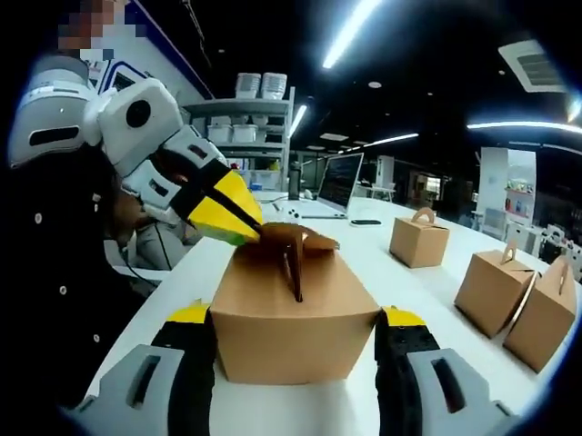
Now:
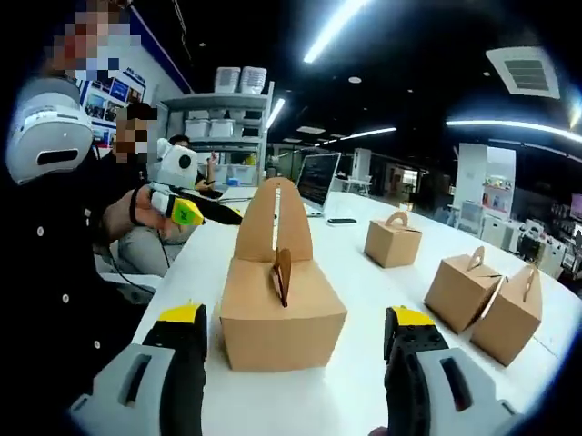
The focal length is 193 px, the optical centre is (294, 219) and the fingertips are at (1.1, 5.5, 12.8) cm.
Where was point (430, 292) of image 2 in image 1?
[460, 293]
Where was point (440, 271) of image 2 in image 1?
[471, 266]
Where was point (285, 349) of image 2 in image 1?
[298, 355]
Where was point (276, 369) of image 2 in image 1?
[286, 381]
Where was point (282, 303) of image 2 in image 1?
[295, 297]
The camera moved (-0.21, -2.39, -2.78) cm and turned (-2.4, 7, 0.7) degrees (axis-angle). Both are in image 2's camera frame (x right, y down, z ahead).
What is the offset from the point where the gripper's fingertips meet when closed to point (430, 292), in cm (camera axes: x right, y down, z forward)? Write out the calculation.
Same point in image 1: (460, 293)
Lens distortion: too large to triangulate
Depth: about 23.8 cm
Right of the camera: about 22.1 cm
Down from the camera: about 11.9 cm
From the fingertips = (right, down, depth) - fingertips = (22.1, 11.9, 23.8) - (1.1, 5.5, 12.8) = (21.0, 6.4, 11.0) cm
Would the fingertips close on that exact spot? no
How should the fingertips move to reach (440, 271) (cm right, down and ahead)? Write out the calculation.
Same point in image 1: (471, 266)
Lens distortion: too large to triangulate
Depth: about 22.5 cm
Right of the camera: about 22.4 cm
Down from the camera: about 8.0 cm
From the fingertips = (right, down, depth) - fingertips = (22.4, 8.0, 22.5) - (1.1, 5.5, 12.8) = (21.3, 2.5, 9.7) cm
Would the fingertips close on that exact spot? no
